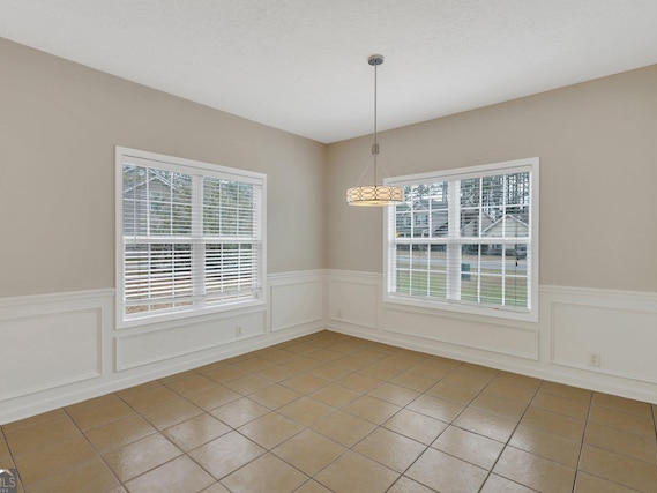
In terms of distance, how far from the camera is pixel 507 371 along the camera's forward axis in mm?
3884

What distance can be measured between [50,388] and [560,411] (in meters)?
4.22

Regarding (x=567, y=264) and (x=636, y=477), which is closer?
(x=636, y=477)

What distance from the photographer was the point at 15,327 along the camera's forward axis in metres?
2.64

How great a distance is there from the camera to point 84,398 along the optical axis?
117 inches

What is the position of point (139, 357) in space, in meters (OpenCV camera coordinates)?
(-1.86, 1.09, 3.36)

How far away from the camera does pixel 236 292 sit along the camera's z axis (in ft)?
14.1

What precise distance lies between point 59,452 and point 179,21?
9.95 feet

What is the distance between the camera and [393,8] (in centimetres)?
232

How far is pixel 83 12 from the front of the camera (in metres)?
2.28

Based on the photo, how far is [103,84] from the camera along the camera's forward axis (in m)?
3.09

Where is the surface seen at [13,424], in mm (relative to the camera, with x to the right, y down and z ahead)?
(-2402, 1354, 2565)

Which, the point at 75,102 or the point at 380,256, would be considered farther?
the point at 380,256

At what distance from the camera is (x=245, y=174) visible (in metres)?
4.31

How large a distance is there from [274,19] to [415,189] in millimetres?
2819

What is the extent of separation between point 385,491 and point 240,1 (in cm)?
308

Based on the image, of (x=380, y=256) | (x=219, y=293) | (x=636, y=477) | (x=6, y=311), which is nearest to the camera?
(x=636, y=477)

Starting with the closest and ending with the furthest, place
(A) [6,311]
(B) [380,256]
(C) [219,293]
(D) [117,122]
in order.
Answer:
1. (A) [6,311]
2. (D) [117,122]
3. (C) [219,293]
4. (B) [380,256]

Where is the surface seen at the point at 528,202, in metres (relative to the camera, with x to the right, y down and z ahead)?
(2.10, -0.46, 3.81)

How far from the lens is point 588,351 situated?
3455mm

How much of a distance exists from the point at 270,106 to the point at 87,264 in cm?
248

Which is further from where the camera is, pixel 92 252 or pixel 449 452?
pixel 92 252

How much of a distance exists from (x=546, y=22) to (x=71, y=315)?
14.1ft
